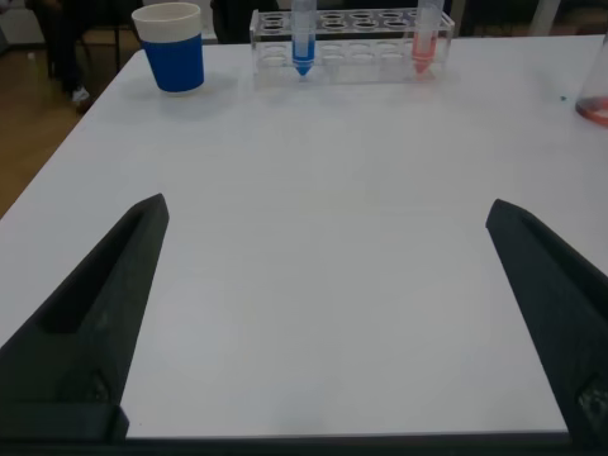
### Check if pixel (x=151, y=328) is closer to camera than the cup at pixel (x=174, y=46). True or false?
True

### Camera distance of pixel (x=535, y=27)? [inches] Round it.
~67 inches

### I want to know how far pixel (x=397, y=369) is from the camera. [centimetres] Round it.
~24 centimetres

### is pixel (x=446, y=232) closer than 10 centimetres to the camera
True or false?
False

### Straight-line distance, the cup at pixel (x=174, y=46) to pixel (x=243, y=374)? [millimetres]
~376 millimetres

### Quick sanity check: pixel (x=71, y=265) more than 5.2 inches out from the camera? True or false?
True

